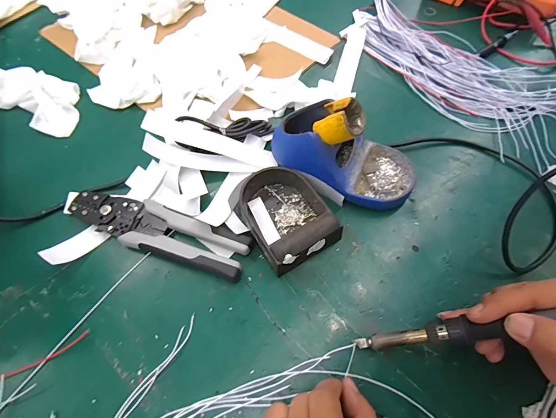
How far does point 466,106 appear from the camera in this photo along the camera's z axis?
40.0cm

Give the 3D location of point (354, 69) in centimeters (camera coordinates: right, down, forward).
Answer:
(10.5, -18.9, 43.6)

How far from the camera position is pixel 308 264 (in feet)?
1.039

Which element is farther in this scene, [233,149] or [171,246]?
[233,149]

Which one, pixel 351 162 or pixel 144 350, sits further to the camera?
pixel 351 162

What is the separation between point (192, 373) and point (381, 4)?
53.6cm

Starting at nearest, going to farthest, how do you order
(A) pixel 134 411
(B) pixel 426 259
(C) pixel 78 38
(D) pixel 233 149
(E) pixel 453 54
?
(A) pixel 134 411
(B) pixel 426 259
(D) pixel 233 149
(E) pixel 453 54
(C) pixel 78 38

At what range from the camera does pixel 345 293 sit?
0.987ft

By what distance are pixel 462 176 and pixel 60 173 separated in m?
0.464

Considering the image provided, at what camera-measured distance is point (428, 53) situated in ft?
1.417

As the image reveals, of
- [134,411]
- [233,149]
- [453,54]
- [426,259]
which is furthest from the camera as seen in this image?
[453,54]

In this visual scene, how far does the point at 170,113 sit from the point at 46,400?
31.5cm

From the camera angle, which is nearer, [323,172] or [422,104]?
[323,172]

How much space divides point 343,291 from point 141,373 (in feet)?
0.633

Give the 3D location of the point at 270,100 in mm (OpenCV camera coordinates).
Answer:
(-9, -139, 416)

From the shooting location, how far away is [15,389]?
10.93 inches

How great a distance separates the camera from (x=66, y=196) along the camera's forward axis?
366mm

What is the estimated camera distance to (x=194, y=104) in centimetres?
41.5

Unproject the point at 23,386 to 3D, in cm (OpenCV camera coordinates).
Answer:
(-21.8, 15.2, 28.0)

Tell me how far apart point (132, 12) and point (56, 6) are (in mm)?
135

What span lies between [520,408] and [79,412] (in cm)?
36.2

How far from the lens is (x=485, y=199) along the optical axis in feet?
1.120

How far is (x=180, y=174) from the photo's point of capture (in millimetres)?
357
